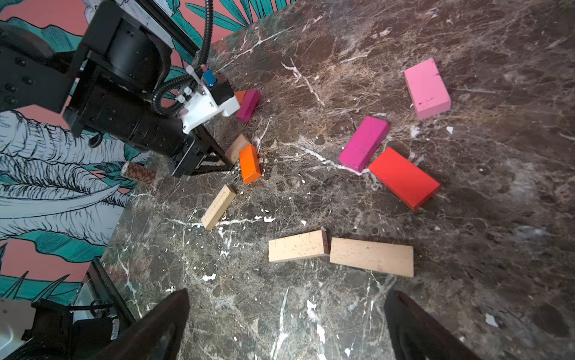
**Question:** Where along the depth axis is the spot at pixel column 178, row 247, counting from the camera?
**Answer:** It's 392 mm away.

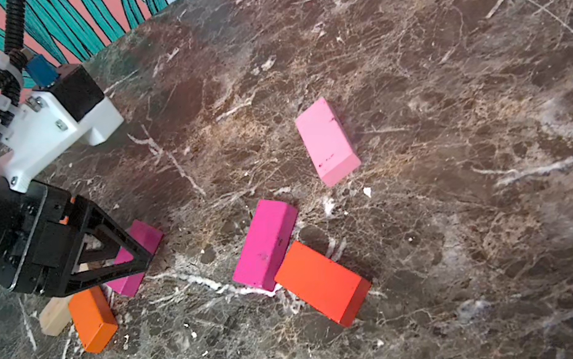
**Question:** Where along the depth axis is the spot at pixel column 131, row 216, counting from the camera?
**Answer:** It's 435 mm away.

